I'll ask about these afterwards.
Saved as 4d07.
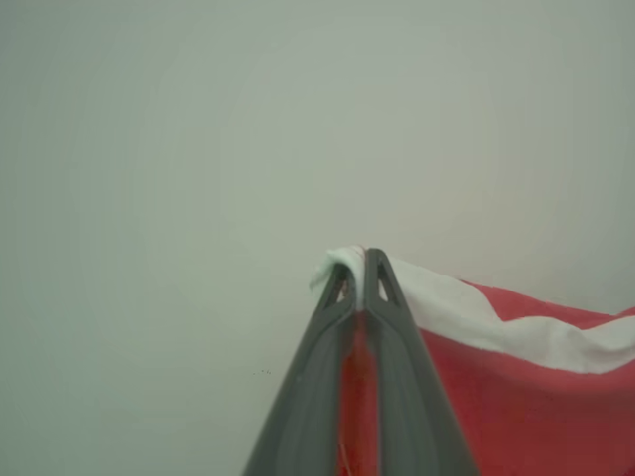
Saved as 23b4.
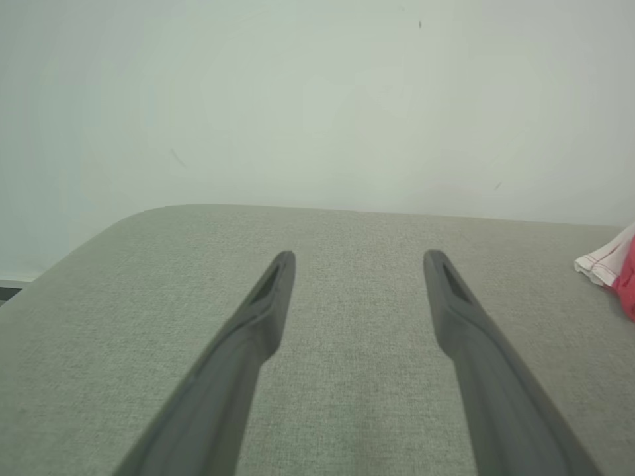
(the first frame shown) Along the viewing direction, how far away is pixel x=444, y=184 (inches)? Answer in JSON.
{"estimate_in": 13.5}
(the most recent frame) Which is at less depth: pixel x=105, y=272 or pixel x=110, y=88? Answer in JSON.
{"estimate": "pixel x=105, y=272"}
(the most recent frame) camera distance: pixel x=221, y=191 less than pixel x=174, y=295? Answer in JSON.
{"estimate": false}
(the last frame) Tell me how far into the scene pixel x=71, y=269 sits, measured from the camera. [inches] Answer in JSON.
{"estimate_in": 13.6}
